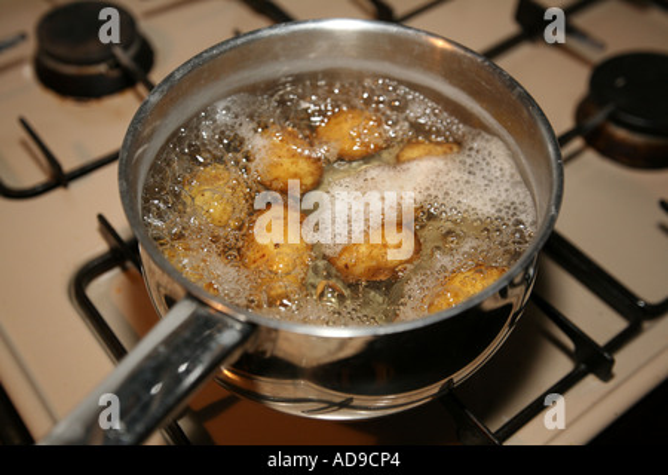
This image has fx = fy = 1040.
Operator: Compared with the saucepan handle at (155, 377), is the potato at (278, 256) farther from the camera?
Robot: yes
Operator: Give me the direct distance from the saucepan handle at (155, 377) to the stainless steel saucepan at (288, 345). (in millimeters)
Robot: 58 mm
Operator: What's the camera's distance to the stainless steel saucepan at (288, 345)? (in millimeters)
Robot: 442 mm
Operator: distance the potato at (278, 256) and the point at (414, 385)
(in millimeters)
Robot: 98 mm
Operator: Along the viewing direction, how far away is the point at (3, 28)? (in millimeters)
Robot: 717 mm
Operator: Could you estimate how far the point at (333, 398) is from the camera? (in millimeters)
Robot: 474 mm
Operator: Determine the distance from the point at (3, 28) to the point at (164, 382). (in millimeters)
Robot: 392 mm
